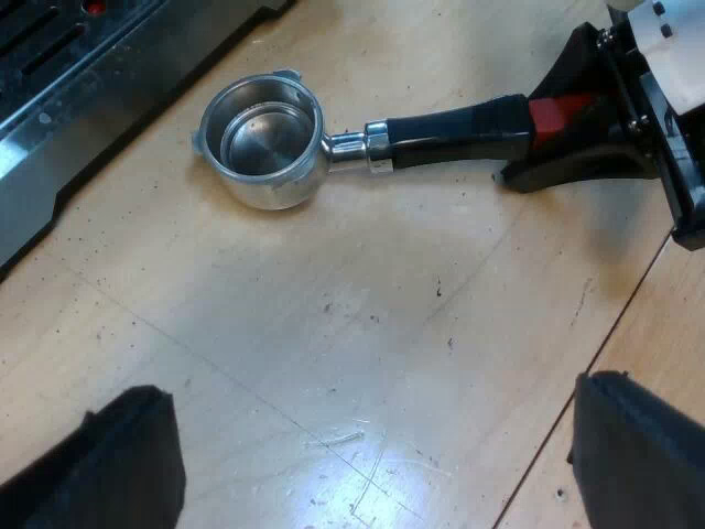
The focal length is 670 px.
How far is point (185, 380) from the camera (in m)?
0.304
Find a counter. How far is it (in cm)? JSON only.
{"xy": [419, 331], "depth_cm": 32.9}
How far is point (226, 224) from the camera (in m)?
0.338
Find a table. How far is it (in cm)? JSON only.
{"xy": [365, 331], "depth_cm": 32.5}
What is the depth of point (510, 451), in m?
0.311
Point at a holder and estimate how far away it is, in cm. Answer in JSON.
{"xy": [264, 138], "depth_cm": 33.4}
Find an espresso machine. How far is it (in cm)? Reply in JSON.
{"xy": [66, 99], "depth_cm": 29.3}
